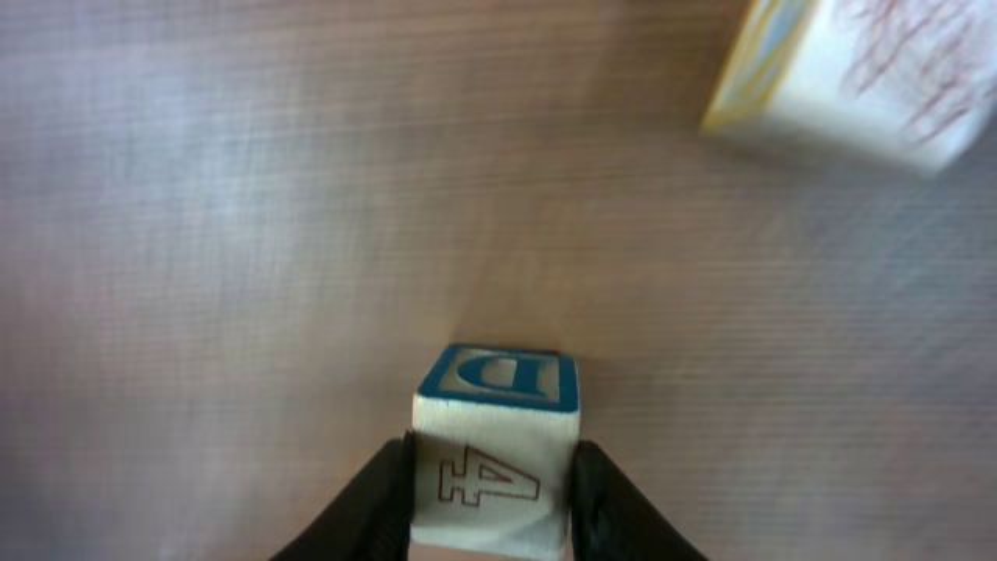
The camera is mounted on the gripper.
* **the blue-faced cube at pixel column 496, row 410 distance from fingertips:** 1.4 centimetres
